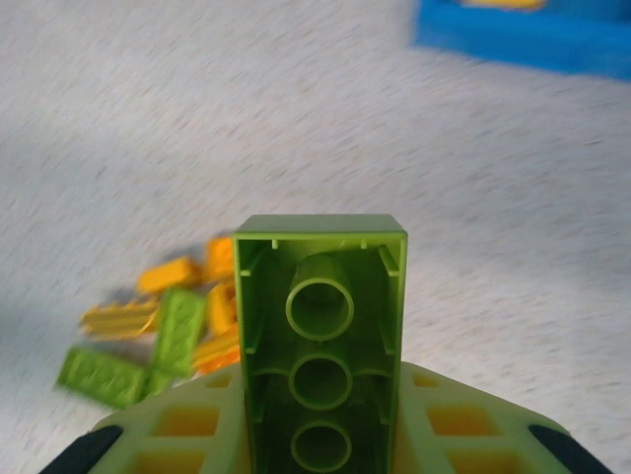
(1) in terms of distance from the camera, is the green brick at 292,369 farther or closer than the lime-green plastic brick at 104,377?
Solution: Closer.
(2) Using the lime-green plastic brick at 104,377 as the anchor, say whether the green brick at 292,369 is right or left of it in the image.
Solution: Right.
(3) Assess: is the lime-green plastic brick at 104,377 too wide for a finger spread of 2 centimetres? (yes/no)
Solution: Yes.
